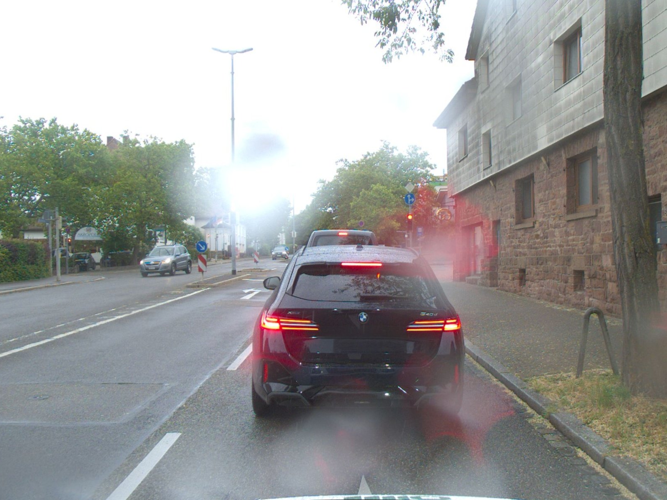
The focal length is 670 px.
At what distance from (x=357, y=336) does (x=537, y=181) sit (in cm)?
1305

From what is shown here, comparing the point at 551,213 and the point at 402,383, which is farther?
the point at 551,213

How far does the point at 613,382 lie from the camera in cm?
655

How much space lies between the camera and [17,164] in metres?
51.2

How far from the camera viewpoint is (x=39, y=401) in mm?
6762

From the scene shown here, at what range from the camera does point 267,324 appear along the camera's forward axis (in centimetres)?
534

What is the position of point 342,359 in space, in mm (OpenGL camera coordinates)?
(70, -812, -5239)

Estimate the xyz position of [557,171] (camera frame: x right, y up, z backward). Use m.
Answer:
(5.25, 1.77, -15.58)

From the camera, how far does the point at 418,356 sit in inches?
210

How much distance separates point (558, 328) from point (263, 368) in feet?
24.4

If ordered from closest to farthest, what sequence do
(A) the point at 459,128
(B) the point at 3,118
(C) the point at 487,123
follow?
(C) the point at 487,123
(A) the point at 459,128
(B) the point at 3,118

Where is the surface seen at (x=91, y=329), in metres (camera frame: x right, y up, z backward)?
(-4.30, -1.35, -12.21)

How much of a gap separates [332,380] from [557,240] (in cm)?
1181

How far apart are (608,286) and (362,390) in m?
9.04

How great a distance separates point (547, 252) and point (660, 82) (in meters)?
6.50

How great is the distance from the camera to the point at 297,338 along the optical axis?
532 centimetres

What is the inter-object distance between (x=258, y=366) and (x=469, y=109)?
64.7 feet

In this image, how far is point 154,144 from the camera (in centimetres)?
5673

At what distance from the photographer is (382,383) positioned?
522cm

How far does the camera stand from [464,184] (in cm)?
2447

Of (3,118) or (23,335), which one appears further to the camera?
(3,118)

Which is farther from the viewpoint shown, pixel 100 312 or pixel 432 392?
pixel 100 312

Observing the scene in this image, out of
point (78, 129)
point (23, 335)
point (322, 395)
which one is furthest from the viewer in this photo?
point (78, 129)
